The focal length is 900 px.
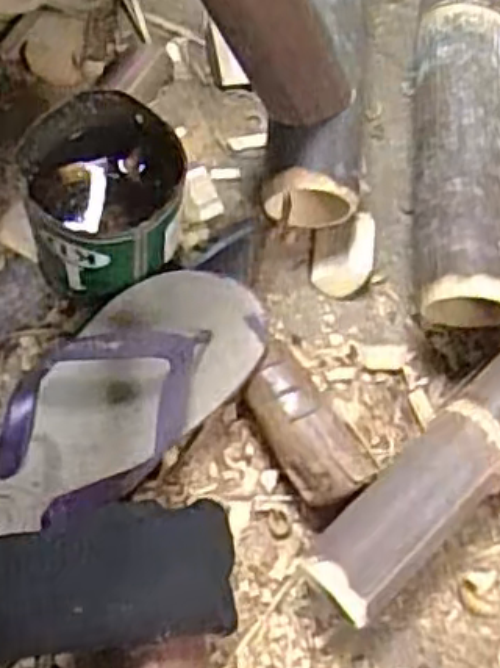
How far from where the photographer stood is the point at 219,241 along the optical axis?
0.642 metres

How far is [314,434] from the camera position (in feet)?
1.892

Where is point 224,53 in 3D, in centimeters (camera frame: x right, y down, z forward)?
(-2.1, -22.2, 69.4)

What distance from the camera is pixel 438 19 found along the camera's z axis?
0.630 meters

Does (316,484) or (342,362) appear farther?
(342,362)

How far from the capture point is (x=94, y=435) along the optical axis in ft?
1.924

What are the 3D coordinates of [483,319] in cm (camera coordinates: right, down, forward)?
(15.6, -1.0, 60.3)

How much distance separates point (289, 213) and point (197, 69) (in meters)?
0.153

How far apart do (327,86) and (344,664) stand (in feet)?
1.176

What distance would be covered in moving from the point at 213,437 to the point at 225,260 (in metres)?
0.123

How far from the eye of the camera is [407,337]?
24.79 inches

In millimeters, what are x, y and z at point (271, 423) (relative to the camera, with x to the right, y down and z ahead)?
(13, 55, 580)

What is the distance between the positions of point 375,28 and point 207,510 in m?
0.409

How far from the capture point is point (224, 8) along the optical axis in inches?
19.60

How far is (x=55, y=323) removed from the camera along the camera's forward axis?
62.2 centimetres

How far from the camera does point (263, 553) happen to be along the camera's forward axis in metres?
0.584

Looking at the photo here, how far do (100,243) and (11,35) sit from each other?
25.5 centimetres

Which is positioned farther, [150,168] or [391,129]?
[391,129]

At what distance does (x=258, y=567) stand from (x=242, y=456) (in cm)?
6.9

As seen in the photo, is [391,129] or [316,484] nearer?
[316,484]

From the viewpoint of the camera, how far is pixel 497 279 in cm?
56.7
